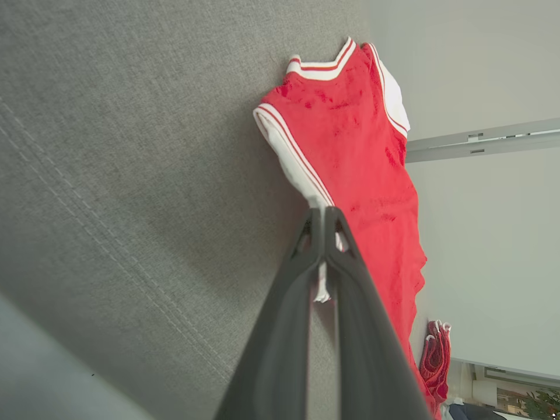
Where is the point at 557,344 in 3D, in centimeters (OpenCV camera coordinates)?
(106.7, 52.6, 96.1)

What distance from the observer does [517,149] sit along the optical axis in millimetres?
675

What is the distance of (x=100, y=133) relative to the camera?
0.157m

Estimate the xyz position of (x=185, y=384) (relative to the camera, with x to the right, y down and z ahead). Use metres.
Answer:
(-0.066, 0.122, 0.208)

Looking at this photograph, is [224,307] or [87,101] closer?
[87,101]

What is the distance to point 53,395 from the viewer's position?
15.8 cm

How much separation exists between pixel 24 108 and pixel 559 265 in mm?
1215

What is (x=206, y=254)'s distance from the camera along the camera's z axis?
201 millimetres

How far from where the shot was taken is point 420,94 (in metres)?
0.714

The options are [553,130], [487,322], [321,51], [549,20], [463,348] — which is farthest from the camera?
[463,348]

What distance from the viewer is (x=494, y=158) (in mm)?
716

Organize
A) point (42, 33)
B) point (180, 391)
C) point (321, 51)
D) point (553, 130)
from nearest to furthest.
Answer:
point (42, 33)
point (180, 391)
point (321, 51)
point (553, 130)

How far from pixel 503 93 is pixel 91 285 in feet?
2.786

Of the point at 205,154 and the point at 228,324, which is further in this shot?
the point at 228,324

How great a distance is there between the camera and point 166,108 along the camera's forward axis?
0.173m

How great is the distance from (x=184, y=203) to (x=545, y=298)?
124.7 cm

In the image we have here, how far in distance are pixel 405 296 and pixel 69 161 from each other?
0.438 m

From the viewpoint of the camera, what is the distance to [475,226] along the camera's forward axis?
0.864 m

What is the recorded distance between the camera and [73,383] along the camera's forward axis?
165mm

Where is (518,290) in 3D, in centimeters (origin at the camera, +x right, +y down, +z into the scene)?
(84.8, 29.1, 91.6)

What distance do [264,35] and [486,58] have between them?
25.75 inches

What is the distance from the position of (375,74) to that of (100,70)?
328 millimetres

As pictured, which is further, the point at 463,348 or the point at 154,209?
the point at 463,348
